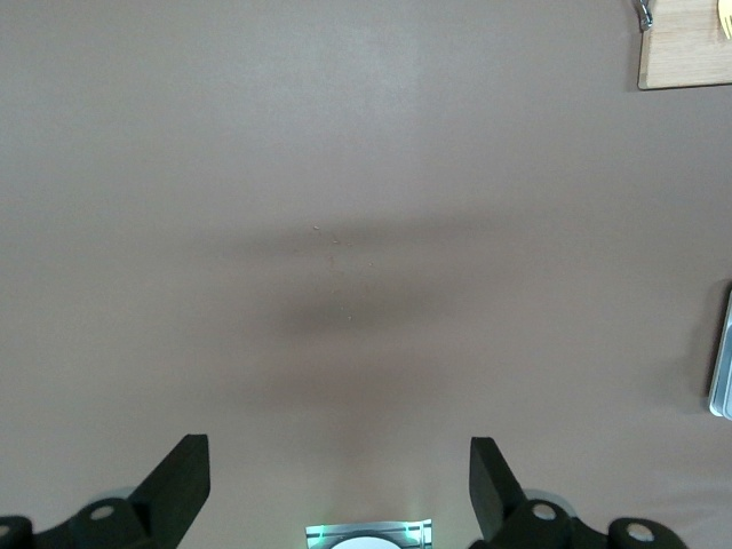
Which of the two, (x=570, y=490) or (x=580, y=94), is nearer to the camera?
(x=580, y=94)

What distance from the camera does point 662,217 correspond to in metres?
0.551

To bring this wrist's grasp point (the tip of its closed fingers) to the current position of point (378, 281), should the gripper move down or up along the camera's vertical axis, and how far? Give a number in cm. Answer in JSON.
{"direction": "up", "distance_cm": 5.9}

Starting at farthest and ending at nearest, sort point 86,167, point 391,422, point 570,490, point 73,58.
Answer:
point 570,490, point 391,422, point 86,167, point 73,58

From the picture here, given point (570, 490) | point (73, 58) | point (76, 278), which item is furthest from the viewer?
point (570, 490)

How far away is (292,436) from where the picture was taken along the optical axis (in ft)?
2.072

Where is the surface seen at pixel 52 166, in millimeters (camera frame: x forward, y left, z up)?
(508, 367, 131)

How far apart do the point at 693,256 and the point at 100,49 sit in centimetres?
74.8

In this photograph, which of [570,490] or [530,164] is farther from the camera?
[570,490]

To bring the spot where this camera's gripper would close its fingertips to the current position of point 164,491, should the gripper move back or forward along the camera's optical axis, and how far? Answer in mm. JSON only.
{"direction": "back", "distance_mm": 47}

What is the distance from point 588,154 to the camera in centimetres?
52.4

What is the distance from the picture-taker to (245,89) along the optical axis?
1.608 feet

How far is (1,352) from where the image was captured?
0.577 metres

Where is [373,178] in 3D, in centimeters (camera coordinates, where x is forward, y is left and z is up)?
(52.5, -0.5, 11.9)

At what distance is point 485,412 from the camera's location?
0.630 metres

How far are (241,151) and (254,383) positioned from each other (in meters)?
0.304

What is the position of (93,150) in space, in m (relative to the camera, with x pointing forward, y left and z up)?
(0.504, 0.317, 0.148)

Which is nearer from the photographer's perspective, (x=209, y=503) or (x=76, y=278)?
(x=76, y=278)

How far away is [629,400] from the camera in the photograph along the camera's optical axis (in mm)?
632

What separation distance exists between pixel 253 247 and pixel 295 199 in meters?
0.080

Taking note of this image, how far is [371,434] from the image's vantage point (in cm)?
63.5

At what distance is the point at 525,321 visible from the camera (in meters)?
0.589

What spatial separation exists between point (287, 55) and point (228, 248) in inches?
9.14

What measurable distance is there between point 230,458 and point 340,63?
0.547m

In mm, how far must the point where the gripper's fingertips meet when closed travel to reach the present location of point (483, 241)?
431

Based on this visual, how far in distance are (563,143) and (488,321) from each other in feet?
0.778

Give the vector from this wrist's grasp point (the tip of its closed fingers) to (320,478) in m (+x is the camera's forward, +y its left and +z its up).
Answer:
(0.492, 0.062, -0.234)
